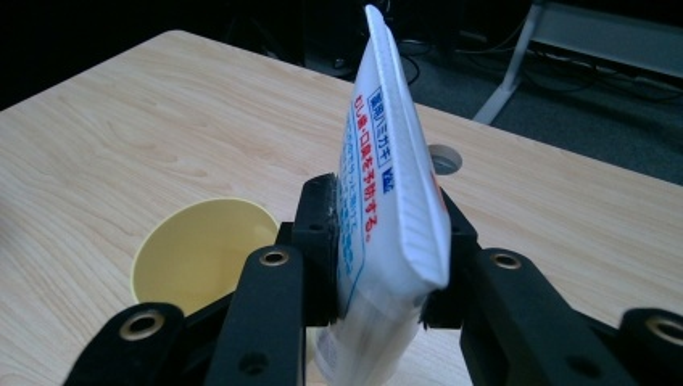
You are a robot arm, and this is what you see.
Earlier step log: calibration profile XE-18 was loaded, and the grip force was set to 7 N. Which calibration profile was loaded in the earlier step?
XE-18
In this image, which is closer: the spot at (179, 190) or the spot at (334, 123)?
The spot at (179, 190)
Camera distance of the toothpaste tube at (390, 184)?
7.1 cm
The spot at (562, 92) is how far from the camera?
153.2 cm
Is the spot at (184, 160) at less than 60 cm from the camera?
Yes
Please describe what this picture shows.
A black robotic gripper holds a white tube with Japanese text above a light wood-grain table, with a pale yellow cup-like container nearby.
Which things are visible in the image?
Gripper, tube, yellow container, table, cables, carpet
